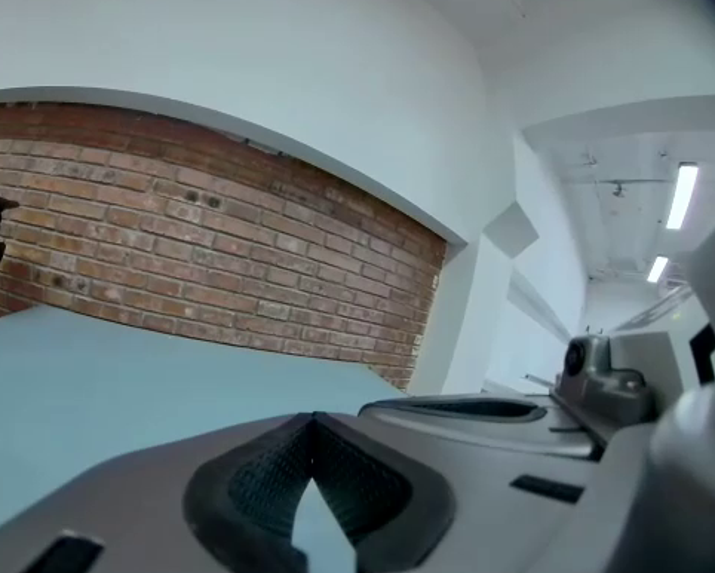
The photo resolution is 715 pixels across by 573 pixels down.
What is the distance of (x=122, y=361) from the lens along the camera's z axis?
287 millimetres

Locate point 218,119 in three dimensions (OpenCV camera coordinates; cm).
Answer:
(-36.2, -48.6, 47.6)

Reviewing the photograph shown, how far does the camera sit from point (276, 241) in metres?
0.69

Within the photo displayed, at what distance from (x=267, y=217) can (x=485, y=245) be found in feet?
3.18

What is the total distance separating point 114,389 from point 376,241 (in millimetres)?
915

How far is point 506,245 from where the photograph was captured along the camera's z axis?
1.12m

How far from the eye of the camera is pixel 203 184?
0.55m

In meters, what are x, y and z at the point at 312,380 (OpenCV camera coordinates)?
(-0.122, 0.267, 0.585)

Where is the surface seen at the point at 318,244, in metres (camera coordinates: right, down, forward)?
(-0.135, -0.151, 0.774)

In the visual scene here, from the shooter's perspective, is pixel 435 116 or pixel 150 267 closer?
pixel 150 267

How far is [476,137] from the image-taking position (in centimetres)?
107.4

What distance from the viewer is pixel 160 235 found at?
490 mm

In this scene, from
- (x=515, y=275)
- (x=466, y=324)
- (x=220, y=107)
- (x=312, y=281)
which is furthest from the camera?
(x=515, y=275)

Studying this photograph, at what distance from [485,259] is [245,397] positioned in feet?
3.70

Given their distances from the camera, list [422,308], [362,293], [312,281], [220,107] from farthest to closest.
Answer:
[422,308], [362,293], [312,281], [220,107]

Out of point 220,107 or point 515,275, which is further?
point 515,275

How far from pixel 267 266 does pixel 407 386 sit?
35.63 inches

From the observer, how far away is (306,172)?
729 millimetres

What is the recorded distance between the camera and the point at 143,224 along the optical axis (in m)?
0.46

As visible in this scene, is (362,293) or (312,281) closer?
(312,281)

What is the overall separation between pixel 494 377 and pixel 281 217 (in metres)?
1.62

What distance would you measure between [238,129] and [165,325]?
2.077 ft

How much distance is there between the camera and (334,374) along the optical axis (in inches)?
27.15
